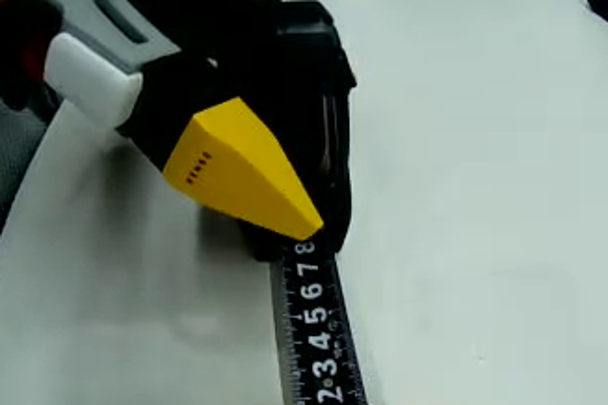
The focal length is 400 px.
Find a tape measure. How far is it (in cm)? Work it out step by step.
Location: (318, 355)
Endpoints: (281, 360), (354, 344)
Apparent span = sqrt((354 - 281)^2 + (360 - 344)^2) = 75 px
Physical span ≈ 2.4 cm
Depth = focal length * physical span / apparent span = 400 * 2.4 / 75 = 12.8 cm
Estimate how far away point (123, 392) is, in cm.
12.8
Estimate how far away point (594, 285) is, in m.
0.148
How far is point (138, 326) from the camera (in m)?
0.145
